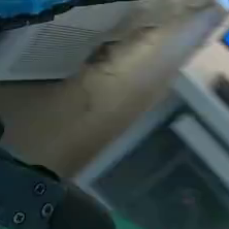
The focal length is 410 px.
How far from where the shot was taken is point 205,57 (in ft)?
4.233

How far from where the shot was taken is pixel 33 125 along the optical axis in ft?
5.010

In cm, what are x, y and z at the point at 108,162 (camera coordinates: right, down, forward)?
(-2.1, 15.4, 134.2)

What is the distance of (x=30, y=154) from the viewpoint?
4.599 ft

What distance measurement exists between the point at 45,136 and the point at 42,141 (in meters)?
0.038

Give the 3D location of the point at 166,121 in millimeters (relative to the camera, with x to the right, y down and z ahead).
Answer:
(152, 18, 1224)

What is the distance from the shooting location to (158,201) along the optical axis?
135.8cm

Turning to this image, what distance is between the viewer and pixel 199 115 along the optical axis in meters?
1.109

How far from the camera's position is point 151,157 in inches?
51.08

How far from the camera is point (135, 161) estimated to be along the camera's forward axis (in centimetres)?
132.1

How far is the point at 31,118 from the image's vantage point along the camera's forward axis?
155.2 cm

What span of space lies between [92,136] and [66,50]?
38.8 cm

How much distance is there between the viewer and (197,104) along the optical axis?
1.074 metres

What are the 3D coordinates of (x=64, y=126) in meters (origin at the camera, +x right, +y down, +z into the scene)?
(-0.207, 0.047, 1.665)

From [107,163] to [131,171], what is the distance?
0.081 meters

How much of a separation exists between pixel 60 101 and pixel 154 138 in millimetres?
631
